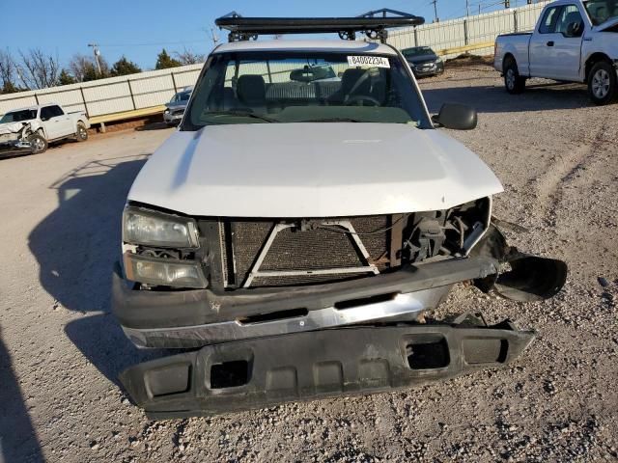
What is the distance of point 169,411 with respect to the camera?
255cm

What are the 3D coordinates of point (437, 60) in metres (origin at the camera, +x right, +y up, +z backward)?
(6.00, 7.98, -24.11)

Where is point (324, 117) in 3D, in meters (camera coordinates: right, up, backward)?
(0.11, 0.80, -3.61)

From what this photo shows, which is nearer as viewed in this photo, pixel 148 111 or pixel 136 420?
pixel 136 420

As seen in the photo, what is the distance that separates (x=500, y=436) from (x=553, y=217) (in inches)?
131

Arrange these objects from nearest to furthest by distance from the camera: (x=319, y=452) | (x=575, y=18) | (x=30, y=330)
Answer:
(x=319, y=452)
(x=30, y=330)
(x=575, y=18)

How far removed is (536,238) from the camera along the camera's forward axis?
15.5ft

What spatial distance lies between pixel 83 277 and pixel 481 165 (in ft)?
12.2

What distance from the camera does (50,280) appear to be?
4.94 m

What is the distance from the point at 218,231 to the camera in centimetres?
254

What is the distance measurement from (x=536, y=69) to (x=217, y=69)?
1154cm

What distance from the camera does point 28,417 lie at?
2918 millimetres

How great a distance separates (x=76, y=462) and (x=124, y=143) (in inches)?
643

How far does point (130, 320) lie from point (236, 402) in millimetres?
637

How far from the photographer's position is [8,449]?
2645 millimetres

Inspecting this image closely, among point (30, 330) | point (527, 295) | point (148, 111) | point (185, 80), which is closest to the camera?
point (527, 295)

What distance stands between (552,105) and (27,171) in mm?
13100

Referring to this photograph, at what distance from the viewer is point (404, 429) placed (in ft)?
8.45

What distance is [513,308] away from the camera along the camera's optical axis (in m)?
3.61

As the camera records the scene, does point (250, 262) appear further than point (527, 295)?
No

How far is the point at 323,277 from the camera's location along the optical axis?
8.52ft

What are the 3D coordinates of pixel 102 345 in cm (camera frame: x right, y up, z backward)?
(-142, -79, -356)

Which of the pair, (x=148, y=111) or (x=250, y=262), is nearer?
(x=250, y=262)
